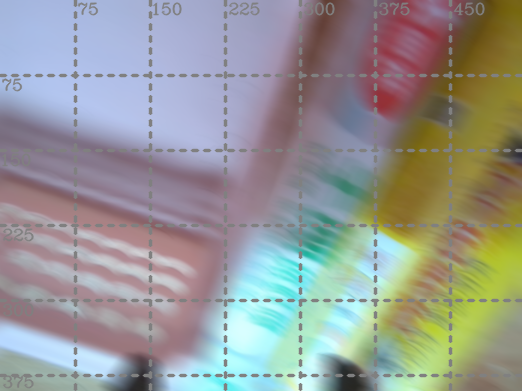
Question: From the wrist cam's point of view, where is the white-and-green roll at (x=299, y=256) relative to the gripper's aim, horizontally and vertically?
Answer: right 2.0 cm and up 0.9 cm

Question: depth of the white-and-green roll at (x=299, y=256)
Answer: ~13.2 cm

